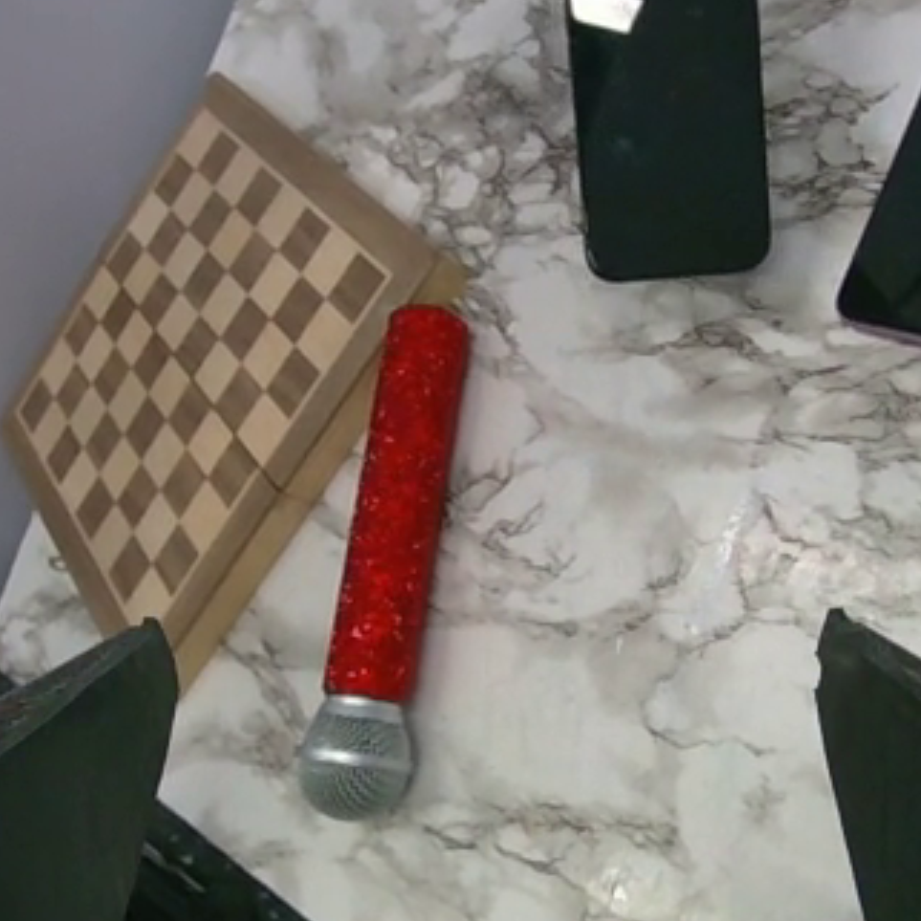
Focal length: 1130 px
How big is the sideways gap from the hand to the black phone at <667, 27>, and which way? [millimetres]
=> That's 56 mm right.
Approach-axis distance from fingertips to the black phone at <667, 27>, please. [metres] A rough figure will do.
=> 0.32 m along the approach axis.
